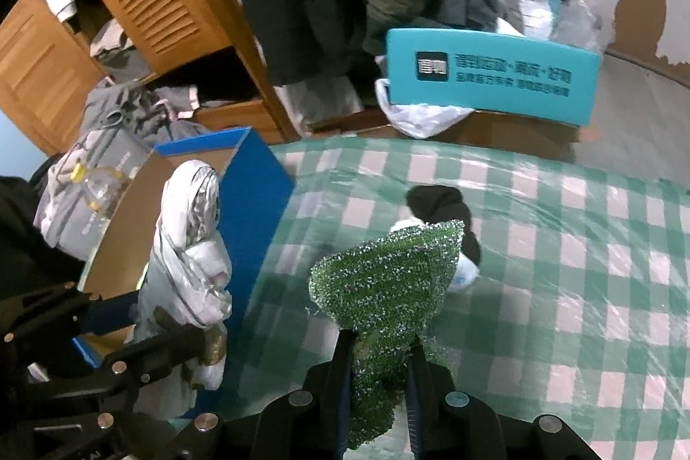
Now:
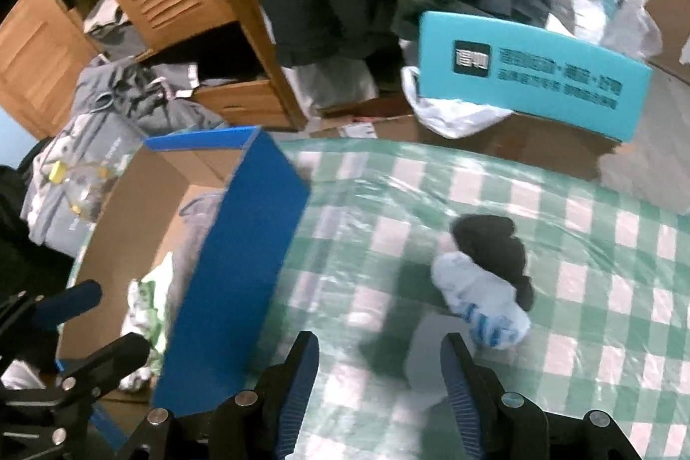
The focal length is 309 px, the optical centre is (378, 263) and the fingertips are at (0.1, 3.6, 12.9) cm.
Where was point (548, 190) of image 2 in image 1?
[494, 165]
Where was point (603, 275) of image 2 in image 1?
[553, 234]
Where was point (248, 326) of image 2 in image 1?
[240, 295]
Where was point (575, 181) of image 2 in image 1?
[519, 156]
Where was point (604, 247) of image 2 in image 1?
[552, 210]
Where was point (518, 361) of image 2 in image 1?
[472, 309]
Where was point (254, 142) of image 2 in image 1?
[245, 141]
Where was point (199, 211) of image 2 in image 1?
[202, 200]
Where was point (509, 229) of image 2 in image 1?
[456, 196]
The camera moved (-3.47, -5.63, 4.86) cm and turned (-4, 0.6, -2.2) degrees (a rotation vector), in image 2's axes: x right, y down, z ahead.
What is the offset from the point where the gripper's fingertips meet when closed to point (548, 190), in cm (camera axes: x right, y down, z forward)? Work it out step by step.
Match in image 1: (494, 165)
Lens distortion: too large to triangulate
Estimated depth ≈ 26.7 cm
Right of the camera ≈ 16.8 cm
Down from the camera ≈ -7.2 cm
Offset = (right, down, depth) − fingertips = (16.8, -7.2, 26.7) − (0.1, 3.6, 12.9) = (16.7, -10.8, 13.8) cm
Between the fingers? no
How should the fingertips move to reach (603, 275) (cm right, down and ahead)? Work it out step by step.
Match in image 1: (553, 234)
Lens distortion: too large to triangulate
Estimated depth ≈ 24.2 cm
Right of the camera ≈ 21.9 cm
Down from the camera ≈ 1.2 cm
Offset = (right, down, depth) − fingertips = (21.9, 1.2, 24.2) − (0.1, 3.6, 12.9) = (21.8, -2.4, 11.3) cm
Between the fingers? no
